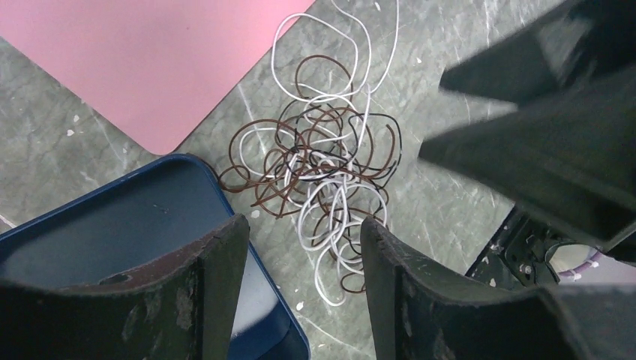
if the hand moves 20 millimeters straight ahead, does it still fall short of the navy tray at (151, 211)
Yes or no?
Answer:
Yes
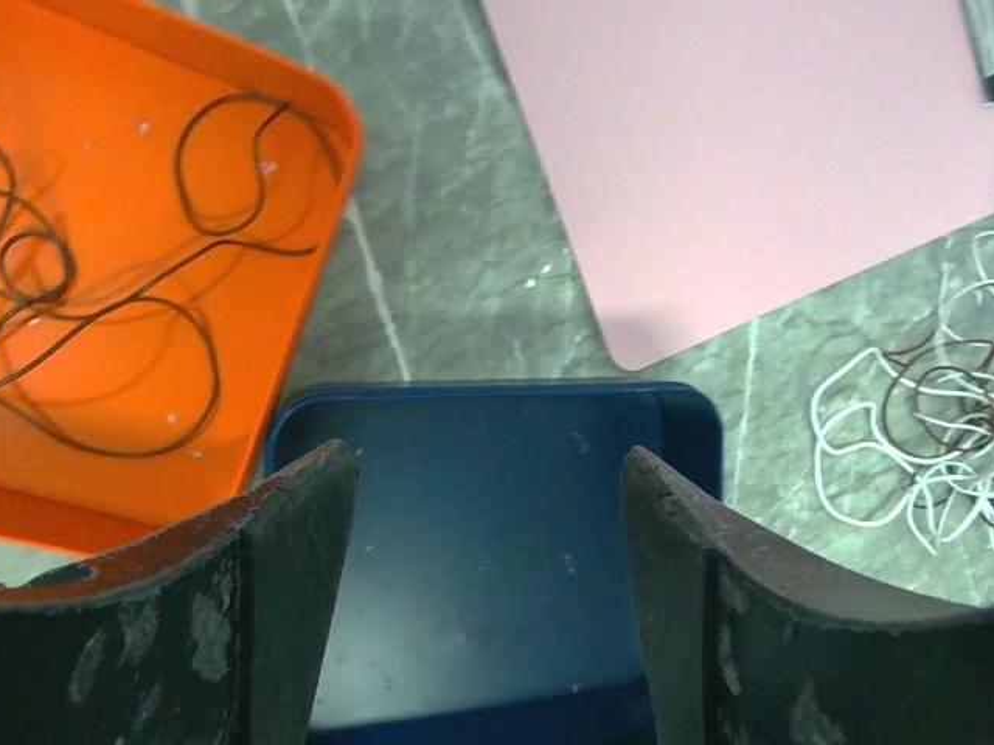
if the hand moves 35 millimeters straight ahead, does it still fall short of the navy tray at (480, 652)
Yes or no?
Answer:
No
